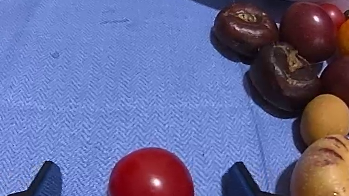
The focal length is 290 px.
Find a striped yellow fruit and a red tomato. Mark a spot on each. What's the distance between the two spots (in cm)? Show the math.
Striped yellow fruit: pixel (335, 185), depth ≈ 8.7 cm
Red tomato: pixel (151, 191), depth ≈ 9.3 cm
Gap in the image plane ≈ 6.9 cm
Depth gap = 9.3 − 8.7 = 0.6 cm
Straight-line distance = √(gap in the image plane² + depth gap²) = √(6.9² + 0.6²) = 6.9 cm
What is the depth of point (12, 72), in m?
0.155
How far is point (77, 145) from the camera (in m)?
0.130
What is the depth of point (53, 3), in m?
0.199
